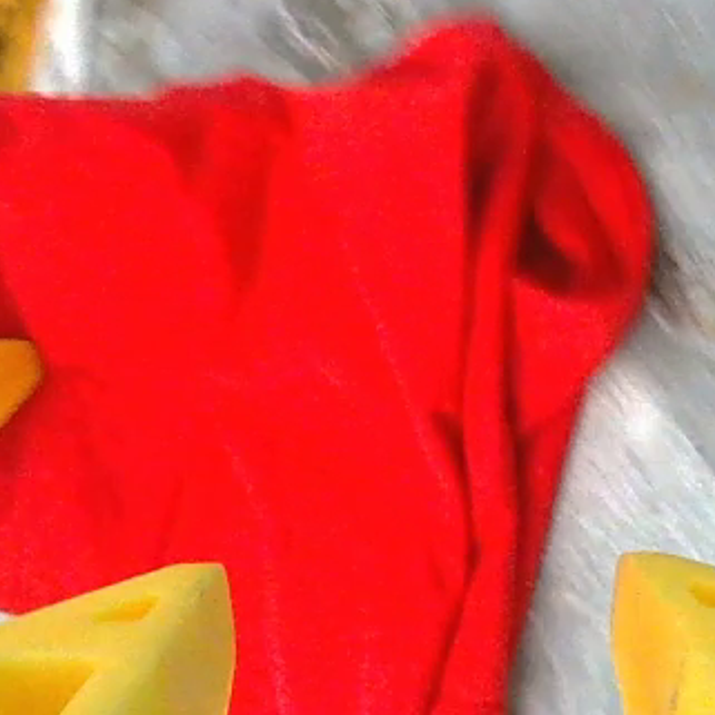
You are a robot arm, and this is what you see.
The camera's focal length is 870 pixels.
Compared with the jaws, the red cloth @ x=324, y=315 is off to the left.
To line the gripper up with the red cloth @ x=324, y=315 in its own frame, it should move 0.026 meters to the left and 0.047 meters down.
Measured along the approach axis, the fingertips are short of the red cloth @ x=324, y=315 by 0.153 meters.
